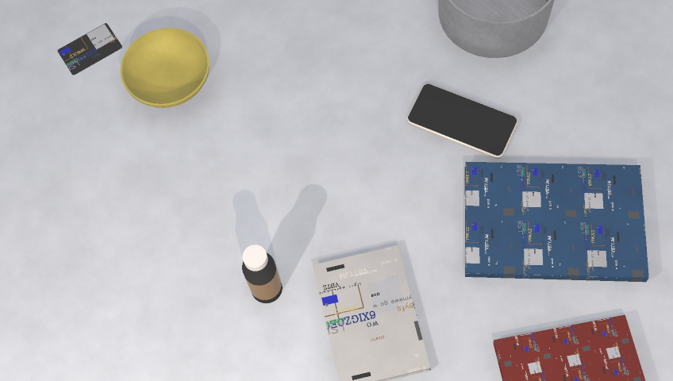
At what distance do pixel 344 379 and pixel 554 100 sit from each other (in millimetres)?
504

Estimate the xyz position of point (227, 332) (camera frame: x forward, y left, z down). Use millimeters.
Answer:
(1358, 145, 189)

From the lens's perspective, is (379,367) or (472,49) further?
(472,49)

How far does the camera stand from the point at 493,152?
1.43 m

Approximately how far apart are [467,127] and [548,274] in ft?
0.80

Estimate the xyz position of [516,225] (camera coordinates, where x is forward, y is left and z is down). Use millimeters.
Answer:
(1378, -242, 46)

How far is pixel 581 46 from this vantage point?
1.50 m

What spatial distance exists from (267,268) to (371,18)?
463 millimetres

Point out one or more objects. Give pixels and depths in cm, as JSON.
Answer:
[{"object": "card", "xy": [90, 48], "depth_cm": 155.0}, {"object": "phone", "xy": [462, 121], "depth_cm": 145.6}]

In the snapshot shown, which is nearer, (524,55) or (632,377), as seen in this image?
(632,377)

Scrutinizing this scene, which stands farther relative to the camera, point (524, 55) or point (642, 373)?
point (524, 55)

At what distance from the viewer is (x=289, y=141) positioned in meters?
1.47

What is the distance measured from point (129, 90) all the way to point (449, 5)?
0.47 meters

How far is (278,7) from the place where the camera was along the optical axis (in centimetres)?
156.1

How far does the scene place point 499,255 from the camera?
136.2 cm

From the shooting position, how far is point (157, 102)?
1492 mm

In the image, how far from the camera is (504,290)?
1.36m

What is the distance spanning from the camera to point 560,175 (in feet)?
4.61
